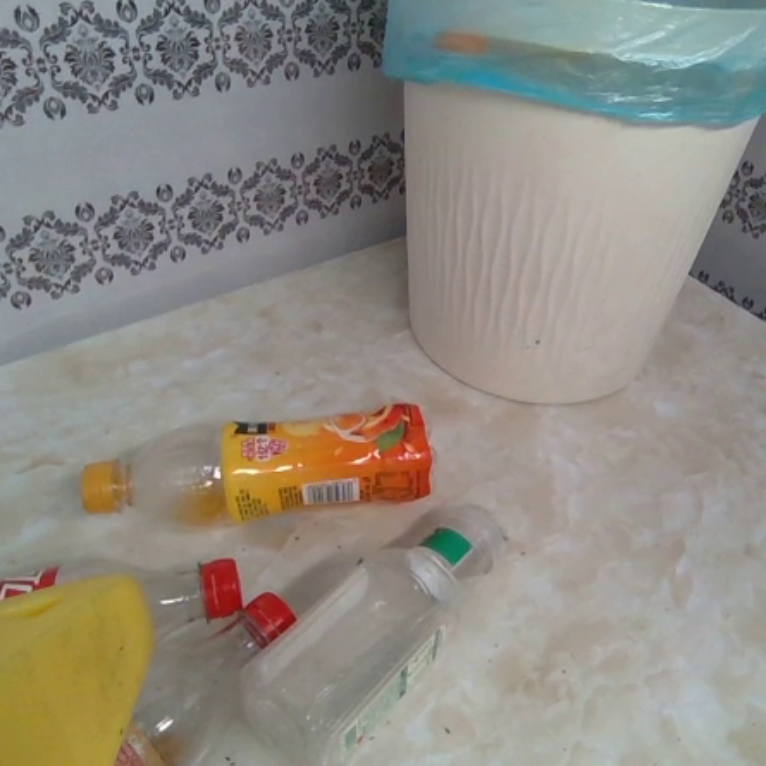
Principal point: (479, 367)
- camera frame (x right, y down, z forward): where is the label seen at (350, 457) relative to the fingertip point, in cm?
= [-7.8, 2.0, 31.4]
